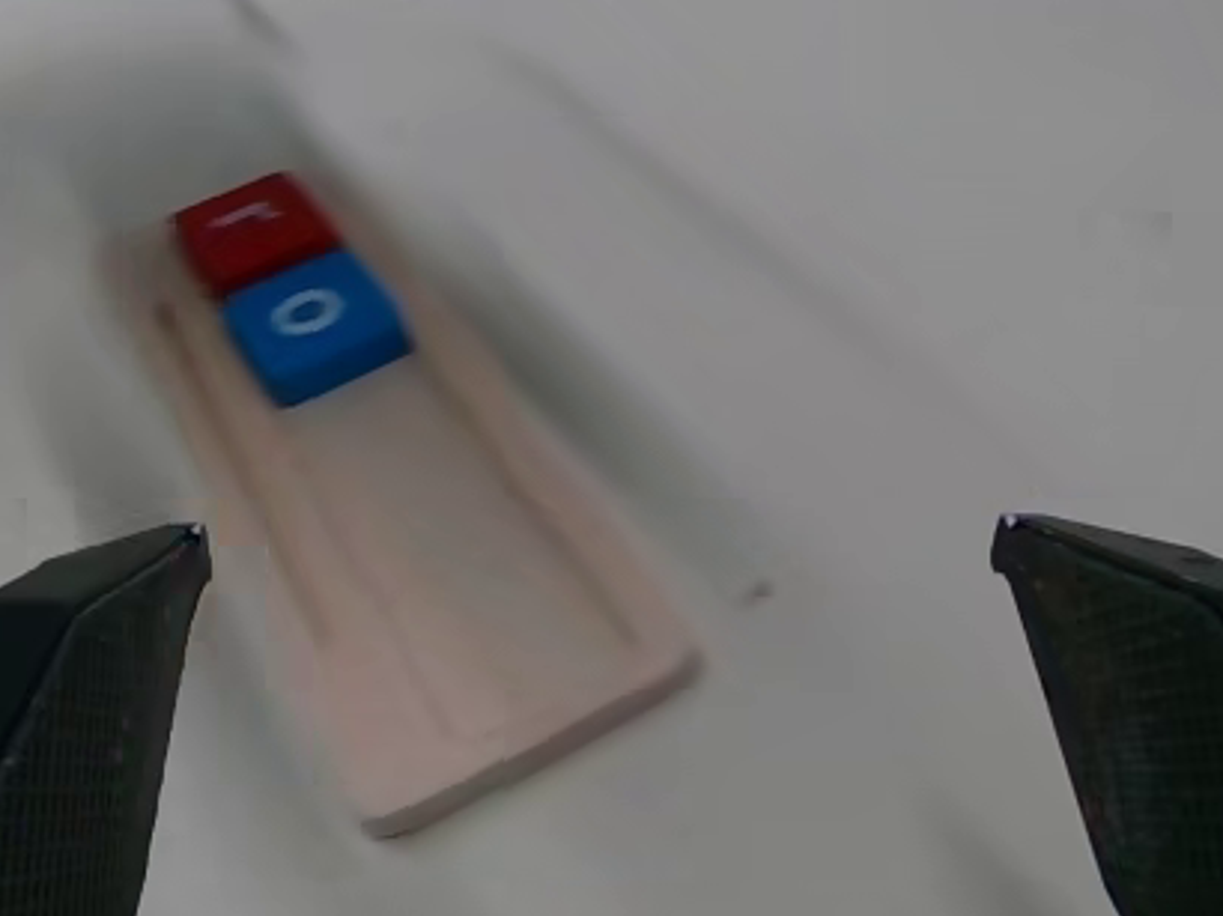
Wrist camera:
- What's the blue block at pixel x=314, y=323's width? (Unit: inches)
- 1.3 in
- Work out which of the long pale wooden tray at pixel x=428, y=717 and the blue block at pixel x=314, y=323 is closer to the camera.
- the long pale wooden tray
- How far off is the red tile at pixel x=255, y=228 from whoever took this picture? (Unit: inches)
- 10.6 in
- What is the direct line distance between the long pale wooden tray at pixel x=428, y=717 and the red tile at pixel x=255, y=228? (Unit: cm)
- 12.7 cm
